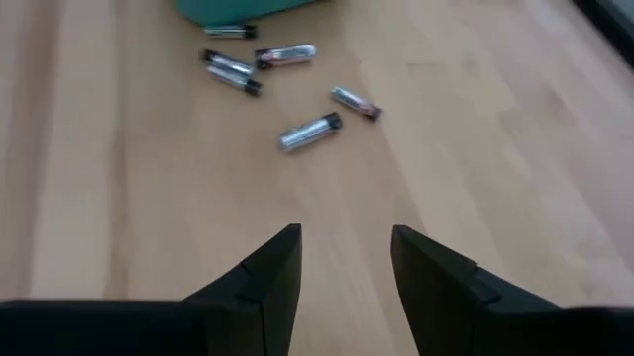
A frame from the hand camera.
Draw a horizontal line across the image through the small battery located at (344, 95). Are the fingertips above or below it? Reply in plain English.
In the image, the fingertips are below the small battery located at (344, 95).
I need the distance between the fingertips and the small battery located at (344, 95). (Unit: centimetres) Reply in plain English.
Something like 16.9 centimeters.
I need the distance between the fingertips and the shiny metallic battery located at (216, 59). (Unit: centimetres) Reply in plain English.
Something like 20.6 centimeters.
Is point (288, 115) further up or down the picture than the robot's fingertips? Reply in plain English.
In the picture, point (288, 115) appears further up.
